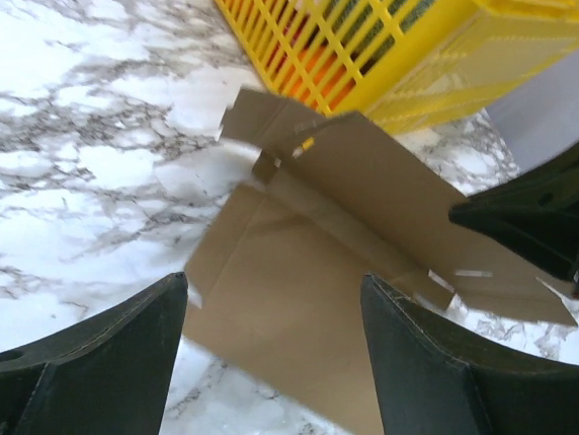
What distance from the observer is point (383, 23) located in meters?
0.304

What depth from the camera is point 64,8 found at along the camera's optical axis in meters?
0.364

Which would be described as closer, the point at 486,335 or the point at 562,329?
the point at 486,335

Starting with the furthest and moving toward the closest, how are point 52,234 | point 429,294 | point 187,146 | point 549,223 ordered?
point 429,294, point 187,146, point 52,234, point 549,223

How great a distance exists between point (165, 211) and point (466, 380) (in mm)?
294

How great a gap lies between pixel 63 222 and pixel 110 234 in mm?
32

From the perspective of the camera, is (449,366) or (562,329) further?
(562,329)

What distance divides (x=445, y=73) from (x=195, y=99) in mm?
233

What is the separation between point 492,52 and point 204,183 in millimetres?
283

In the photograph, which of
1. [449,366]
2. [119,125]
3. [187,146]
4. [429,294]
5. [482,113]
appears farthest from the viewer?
[482,113]

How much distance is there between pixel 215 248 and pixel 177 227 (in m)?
0.035

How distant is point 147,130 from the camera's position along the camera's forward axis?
34.9 centimetres

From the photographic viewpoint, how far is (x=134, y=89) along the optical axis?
362mm

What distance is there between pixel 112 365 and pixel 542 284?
0.308m

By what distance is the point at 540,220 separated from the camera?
0.707 ft

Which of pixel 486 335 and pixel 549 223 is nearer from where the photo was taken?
pixel 549 223

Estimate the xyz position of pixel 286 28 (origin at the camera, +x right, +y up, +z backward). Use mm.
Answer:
(-3, 182, -389)

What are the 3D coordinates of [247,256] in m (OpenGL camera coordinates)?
(-0.036, -0.033, -0.336)

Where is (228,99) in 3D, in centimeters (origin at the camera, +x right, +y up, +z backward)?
(-6.3, 12.1, -41.4)

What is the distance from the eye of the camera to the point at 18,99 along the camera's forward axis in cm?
30.4

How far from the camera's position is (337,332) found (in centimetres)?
34.3

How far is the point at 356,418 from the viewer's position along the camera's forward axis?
12.43 inches

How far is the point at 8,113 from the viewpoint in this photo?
11.66 inches
